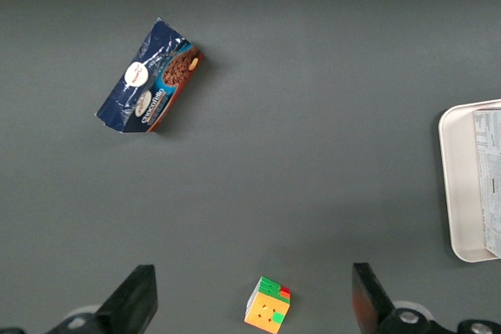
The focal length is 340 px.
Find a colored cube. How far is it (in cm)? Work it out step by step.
Position in the image: (268, 306)
Opposite edges: (257, 328), (278, 284)
Apparent span = √((278 − 257)² + (328 − 284)²) = 49 px
Physical span ≈ 7.4 cm
Depth = focal length × physical span / apparent span = 340 × 7.4 / 49 = 51.3 cm
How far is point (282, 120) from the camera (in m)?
0.557
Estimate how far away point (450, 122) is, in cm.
55.2
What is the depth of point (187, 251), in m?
0.580
